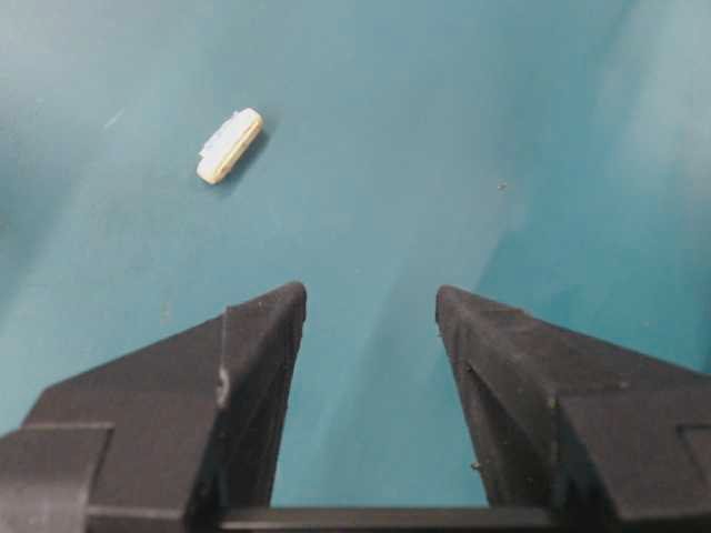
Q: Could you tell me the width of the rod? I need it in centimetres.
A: 1.1 cm
